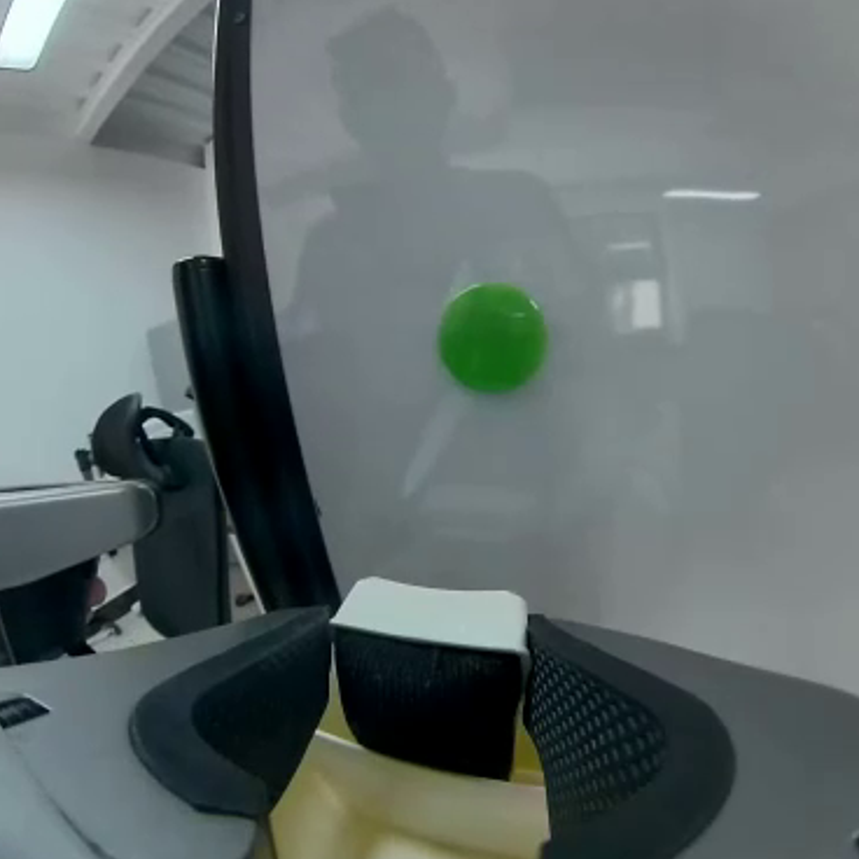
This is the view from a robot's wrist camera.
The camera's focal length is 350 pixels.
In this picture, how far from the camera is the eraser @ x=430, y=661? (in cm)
Around 8.0 cm.
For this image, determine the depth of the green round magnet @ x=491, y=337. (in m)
The green round magnet @ x=491, y=337 sits about 0.099 m away.
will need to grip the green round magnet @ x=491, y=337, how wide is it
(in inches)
1.2 in wide.
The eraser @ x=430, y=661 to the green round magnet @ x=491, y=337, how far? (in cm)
My estimate is 9.0 cm.
